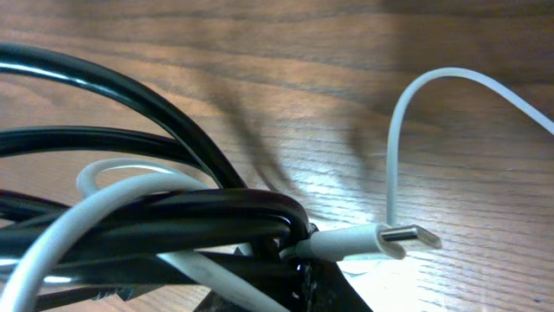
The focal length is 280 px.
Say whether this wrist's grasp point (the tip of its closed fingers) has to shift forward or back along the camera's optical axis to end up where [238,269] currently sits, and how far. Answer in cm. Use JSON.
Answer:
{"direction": "back", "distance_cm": 2.4}

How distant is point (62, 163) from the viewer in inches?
9.71

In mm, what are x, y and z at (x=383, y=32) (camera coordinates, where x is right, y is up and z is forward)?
(50, 56, 128)

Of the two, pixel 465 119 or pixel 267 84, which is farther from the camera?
pixel 267 84

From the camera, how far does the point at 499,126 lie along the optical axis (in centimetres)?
11.6

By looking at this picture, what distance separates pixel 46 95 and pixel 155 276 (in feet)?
0.85

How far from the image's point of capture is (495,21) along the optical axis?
111mm

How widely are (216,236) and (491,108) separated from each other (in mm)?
121

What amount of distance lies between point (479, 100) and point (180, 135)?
0.397 feet

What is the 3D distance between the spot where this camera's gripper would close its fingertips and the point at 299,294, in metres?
0.03

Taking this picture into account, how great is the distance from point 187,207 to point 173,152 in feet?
0.09

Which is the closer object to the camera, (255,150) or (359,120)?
(359,120)

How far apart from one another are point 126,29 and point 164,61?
0.04m

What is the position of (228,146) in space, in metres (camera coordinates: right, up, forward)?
(-0.028, 0.005, 0.172)

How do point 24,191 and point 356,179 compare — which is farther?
point 24,191

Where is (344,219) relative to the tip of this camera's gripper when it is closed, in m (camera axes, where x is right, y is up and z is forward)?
(0.038, 0.000, 0.054)

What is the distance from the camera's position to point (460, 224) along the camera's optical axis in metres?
0.13

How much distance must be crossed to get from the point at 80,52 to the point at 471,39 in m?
0.25

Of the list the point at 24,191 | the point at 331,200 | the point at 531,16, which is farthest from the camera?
the point at 24,191

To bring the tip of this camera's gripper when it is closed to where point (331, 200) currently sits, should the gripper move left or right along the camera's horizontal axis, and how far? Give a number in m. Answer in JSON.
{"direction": "right", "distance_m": 0.031}

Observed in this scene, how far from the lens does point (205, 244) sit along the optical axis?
0.07m

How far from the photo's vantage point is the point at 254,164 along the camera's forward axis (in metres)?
0.17

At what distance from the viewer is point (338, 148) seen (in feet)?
0.47

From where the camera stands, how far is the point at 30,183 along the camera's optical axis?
0.901ft

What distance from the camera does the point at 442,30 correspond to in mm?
119

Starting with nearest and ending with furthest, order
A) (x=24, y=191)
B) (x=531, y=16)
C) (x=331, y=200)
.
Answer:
(x=531, y=16) < (x=331, y=200) < (x=24, y=191)

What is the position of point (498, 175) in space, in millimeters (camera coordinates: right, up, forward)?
(95, -9, 118)
